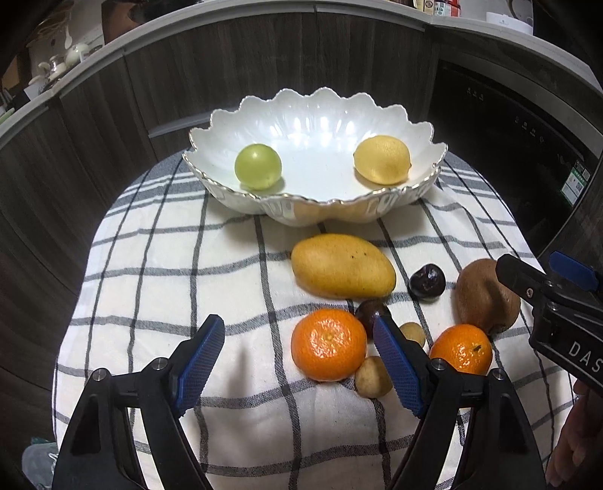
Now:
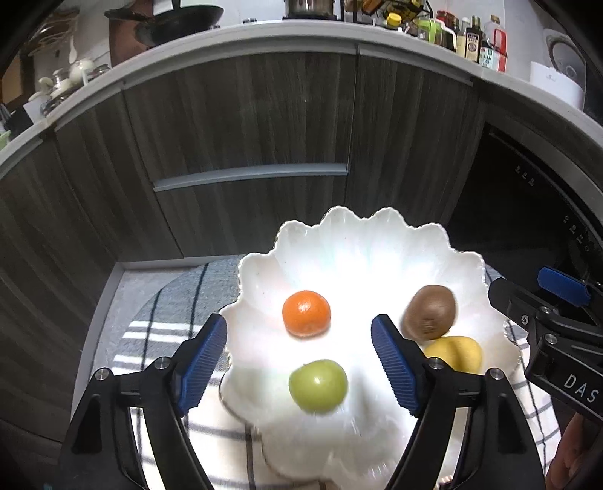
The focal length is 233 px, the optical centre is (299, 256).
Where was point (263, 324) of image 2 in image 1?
[225, 151]
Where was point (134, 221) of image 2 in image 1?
[130, 170]
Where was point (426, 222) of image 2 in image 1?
hidden
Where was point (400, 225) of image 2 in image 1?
[334, 100]
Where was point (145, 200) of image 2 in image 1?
[141, 148]
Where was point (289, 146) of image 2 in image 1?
[263, 89]
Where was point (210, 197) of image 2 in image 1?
hidden
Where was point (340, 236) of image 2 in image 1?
[287, 109]
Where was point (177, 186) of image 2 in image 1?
[170, 131]
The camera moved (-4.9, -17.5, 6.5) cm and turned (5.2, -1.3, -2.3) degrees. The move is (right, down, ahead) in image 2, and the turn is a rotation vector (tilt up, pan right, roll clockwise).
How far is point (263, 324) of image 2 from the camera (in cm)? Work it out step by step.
Match in image 1: (225, 151)
Lens distortion: too large to triangulate
Depth by eye ~ 20.9 cm
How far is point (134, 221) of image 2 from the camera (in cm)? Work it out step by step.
Match in image 1: (130, 170)
Lens distortion: too large to triangulate
Depth by eye ~ 66.9 cm
